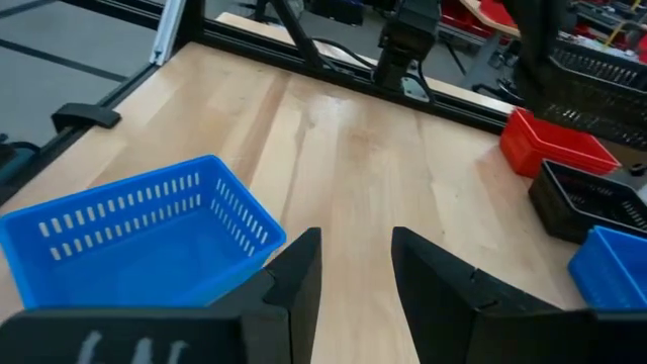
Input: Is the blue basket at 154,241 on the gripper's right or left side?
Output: From the hand's current position, the blue basket at 154,241 is to the left.
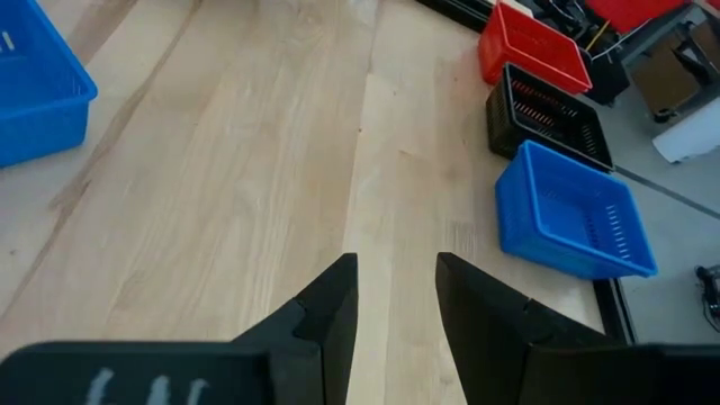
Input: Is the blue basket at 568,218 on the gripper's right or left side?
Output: From the hand's current position, the blue basket at 568,218 is to the right.
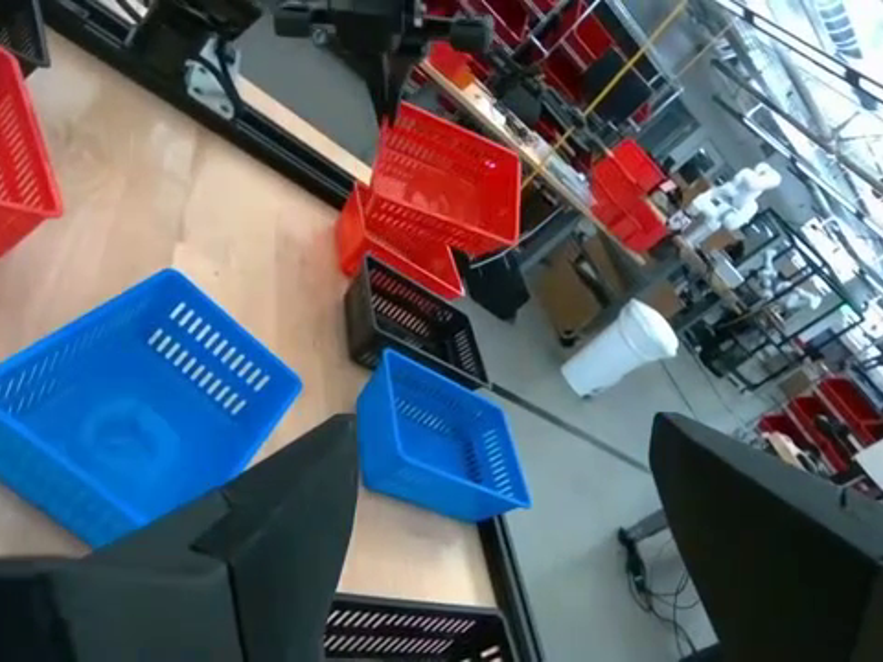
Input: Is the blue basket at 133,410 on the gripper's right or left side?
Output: From the hand's current position, the blue basket at 133,410 is to the left.
